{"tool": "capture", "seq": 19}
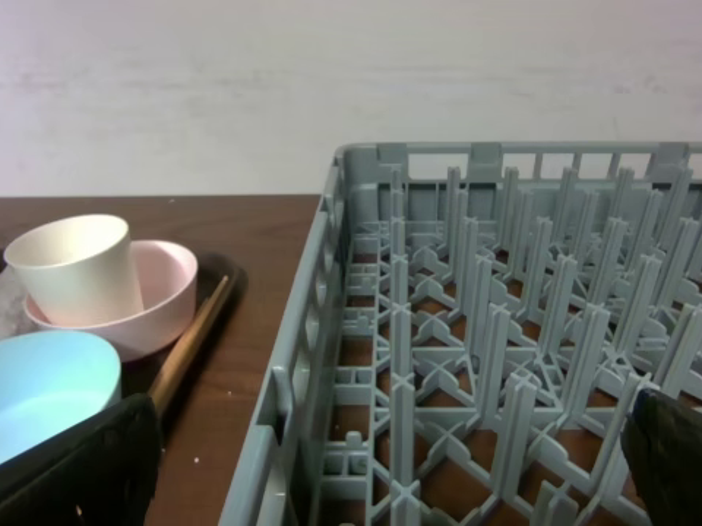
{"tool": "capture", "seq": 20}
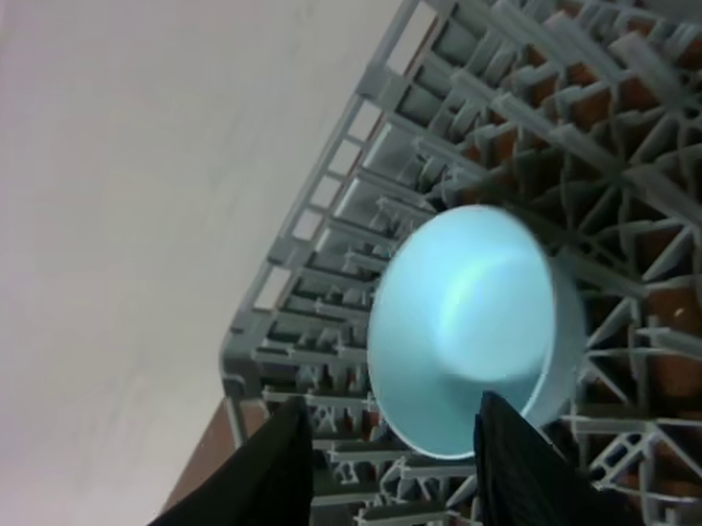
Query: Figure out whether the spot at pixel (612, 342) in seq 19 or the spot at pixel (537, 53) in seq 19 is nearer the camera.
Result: The spot at pixel (612, 342) in seq 19 is closer.
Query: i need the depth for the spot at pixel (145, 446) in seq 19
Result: Somewhere near 9.4 cm.
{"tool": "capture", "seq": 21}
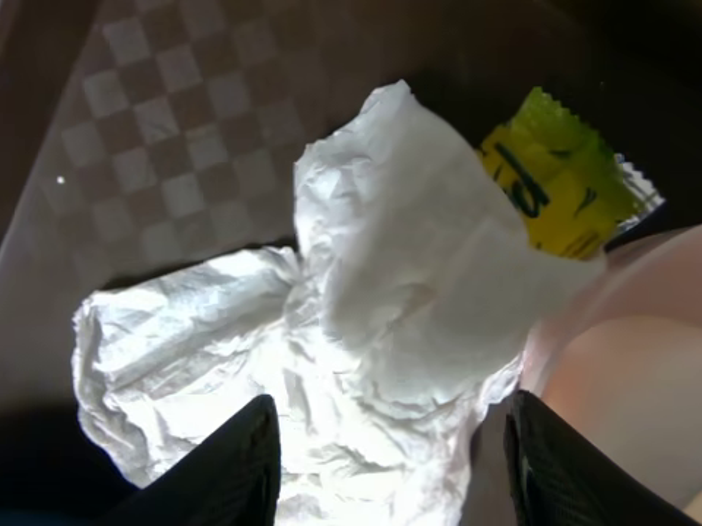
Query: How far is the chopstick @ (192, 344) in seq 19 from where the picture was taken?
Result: I'd say 35.0 cm.
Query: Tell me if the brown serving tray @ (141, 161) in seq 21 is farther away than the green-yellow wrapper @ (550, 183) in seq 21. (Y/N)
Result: Y.
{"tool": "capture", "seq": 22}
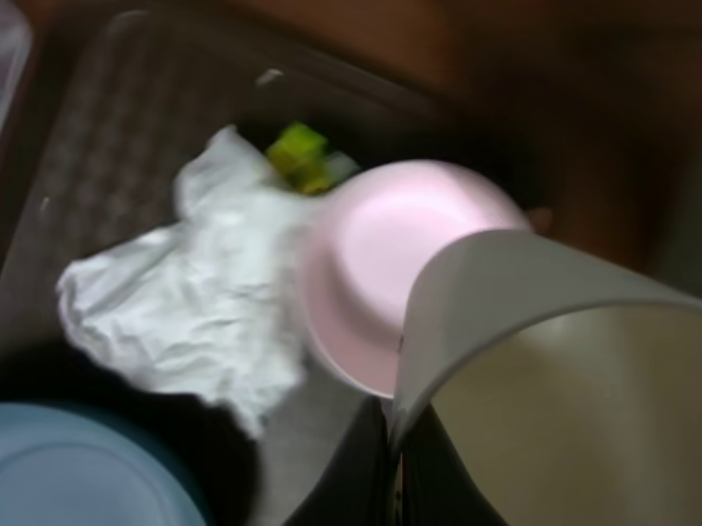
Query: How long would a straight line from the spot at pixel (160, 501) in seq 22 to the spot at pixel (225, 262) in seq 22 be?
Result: Around 16.0 cm, point to point.
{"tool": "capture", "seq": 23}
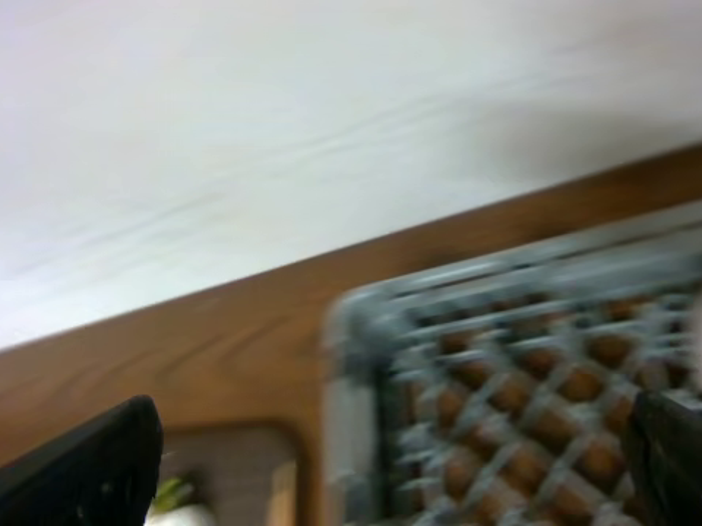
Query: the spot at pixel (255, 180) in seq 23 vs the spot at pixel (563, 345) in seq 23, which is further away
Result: The spot at pixel (255, 180) in seq 23 lies farther out.
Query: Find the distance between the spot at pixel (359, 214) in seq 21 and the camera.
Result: Its depth is about 12.1 cm.
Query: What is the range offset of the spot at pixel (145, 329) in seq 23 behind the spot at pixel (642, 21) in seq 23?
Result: by 34.2 cm
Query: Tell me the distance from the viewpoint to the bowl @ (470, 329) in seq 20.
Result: Its depth is about 26.9 cm.
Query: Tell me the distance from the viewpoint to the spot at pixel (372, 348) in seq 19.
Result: It's 35.2 cm away.
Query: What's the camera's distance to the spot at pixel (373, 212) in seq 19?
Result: The spot at pixel (373, 212) in seq 19 sits about 49.9 cm away.
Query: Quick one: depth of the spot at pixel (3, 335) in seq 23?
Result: Approximately 72.7 cm.
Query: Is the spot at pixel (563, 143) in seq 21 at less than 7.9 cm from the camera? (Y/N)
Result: N.
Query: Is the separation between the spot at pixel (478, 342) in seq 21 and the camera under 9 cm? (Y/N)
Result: N.
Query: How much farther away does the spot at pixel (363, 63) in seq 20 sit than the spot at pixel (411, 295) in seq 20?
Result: Close to 23.4 cm.
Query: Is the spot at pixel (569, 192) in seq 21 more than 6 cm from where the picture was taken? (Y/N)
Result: Y.
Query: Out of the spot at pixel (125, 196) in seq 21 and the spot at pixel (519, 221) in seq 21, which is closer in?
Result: The spot at pixel (519, 221) in seq 21, I think.
